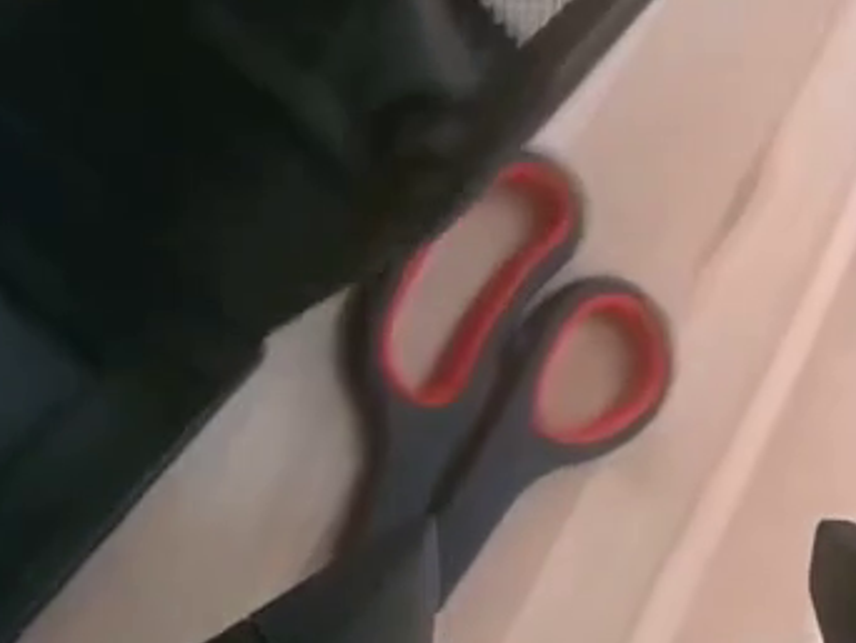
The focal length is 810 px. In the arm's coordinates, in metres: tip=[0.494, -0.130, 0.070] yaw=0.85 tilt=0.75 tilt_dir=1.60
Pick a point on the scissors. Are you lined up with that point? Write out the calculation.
Scissors: pixel (461, 441)
Spot straight below the gripper: (396, 565)
Gap right in the image ~ 0.010 m
Gap up in the image ~ 0.026 m
Image right, in the arm's axes = (cos(yaw), sin(yaw)) = (cos(0.85), sin(0.85)) = (0.660, 0.751)
Image up, in the arm's axes = (-sin(yaw), cos(yaw)) = (-0.751, 0.660)
Move = gap right * image right + gap up * image up = 0.010 * (0.660, 0.751) + 0.026 * (-0.751, 0.660) = (-0.013, 0.025) m
Goal = tip + move = (0.494, -0.130) + (-0.013, 0.025) = (0.481, -0.105) m
Length of the move = sqrt((-0.013)**2 + 0.025**2) = 0.028 m
Lined up (within 0.02 m)? 0.028 >= 0.02, so no
